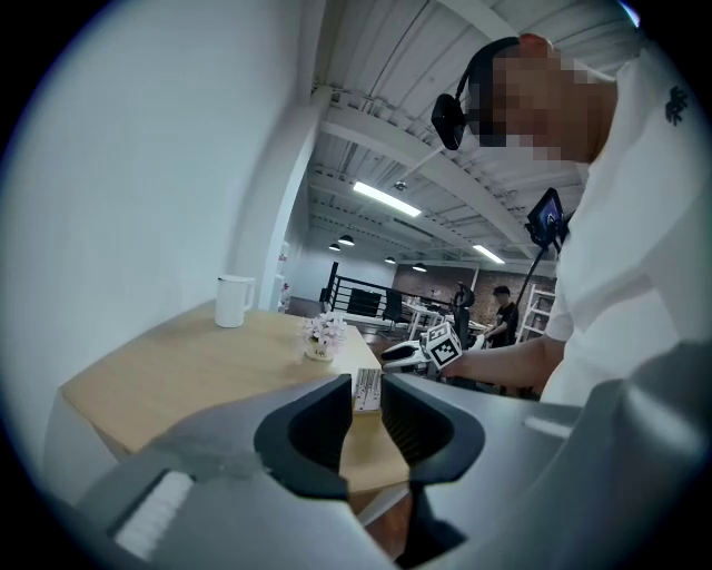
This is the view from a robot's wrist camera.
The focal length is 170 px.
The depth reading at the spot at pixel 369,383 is 43 cm.
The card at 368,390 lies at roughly 43 cm from the camera.
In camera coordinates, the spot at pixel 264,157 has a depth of 104 cm.
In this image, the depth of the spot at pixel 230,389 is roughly 36 cm.
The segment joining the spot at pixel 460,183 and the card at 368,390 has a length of 271 cm.
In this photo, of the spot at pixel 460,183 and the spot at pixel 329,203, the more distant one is the spot at pixel 329,203.
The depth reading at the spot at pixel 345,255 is 442 cm.
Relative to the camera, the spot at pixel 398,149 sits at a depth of 161 cm.
